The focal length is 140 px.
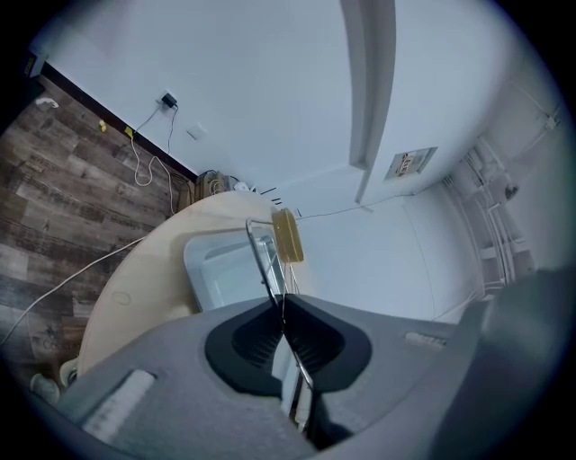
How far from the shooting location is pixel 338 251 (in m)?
1.620

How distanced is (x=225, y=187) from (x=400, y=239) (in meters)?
2.039

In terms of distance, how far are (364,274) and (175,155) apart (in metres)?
2.166

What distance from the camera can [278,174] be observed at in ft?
3.818

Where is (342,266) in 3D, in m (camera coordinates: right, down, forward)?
(0.715, 0.477, 1.563)

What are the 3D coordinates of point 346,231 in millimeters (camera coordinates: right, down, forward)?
(794, 47, 1657)

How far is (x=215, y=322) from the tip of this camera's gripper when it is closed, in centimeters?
6.7

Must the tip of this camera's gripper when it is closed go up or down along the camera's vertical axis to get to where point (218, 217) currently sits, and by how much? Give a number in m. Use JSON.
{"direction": "up", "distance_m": 0.067}

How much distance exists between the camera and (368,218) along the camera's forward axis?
161.7 cm

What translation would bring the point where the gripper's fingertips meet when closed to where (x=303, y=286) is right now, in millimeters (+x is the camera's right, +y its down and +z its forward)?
(71, 183, 409)

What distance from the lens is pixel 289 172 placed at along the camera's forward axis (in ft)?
3.800

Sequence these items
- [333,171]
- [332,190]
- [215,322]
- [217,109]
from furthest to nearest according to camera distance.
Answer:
[332,190], [333,171], [217,109], [215,322]

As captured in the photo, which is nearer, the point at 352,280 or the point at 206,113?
the point at 206,113

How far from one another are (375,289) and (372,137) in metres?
1.601

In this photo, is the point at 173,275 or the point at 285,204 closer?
the point at 173,275

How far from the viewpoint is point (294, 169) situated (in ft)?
3.723

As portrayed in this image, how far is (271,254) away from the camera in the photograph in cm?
29.0

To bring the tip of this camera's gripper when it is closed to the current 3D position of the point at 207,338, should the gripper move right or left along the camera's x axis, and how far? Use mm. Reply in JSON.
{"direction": "left", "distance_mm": 45}

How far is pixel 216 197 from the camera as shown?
0.183 metres

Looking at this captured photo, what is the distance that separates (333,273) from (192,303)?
169.8 centimetres

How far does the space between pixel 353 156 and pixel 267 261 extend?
1255mm

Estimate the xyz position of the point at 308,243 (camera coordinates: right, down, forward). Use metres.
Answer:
(0.312, 0.211, 1.743)

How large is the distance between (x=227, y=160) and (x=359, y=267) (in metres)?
1.770

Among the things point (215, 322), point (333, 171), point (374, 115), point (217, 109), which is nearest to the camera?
point (215, 322)

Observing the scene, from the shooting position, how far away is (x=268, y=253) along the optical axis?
28.3cm

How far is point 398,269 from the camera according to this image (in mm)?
1350

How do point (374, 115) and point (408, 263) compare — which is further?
point (408, 263)
